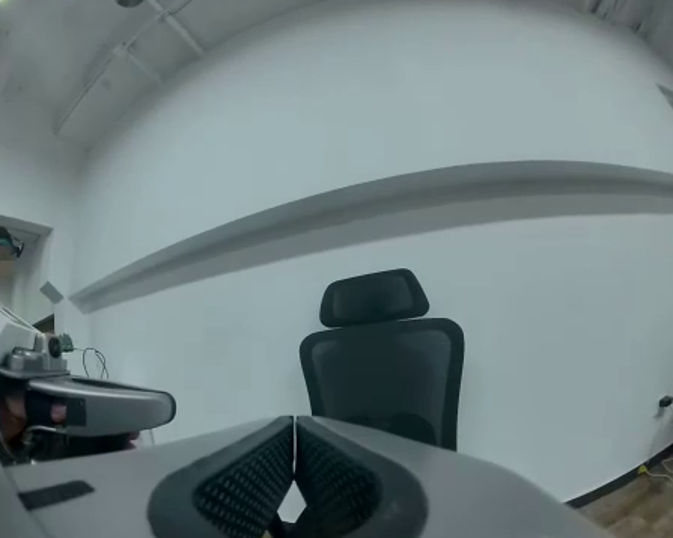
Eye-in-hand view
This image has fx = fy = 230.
* **the surface at x=407, y=353 range from camera:** 26.0 inches
* **the surface at x=110, y=293 to the surface at x=261, y=160 depth separation:** 10.4 inches
* **depth reading for the surface at x=259, y=382:** 31.3 inches
* **camera depth of the surface at x=339, y=275:** 33.1 inches
* **distance from camera to the surface at x=411, y=133:** 29.2 inches
* **the surface at x=261, y=160 ↔ the surface at x=411, y=133 distance:** 22.2 inches
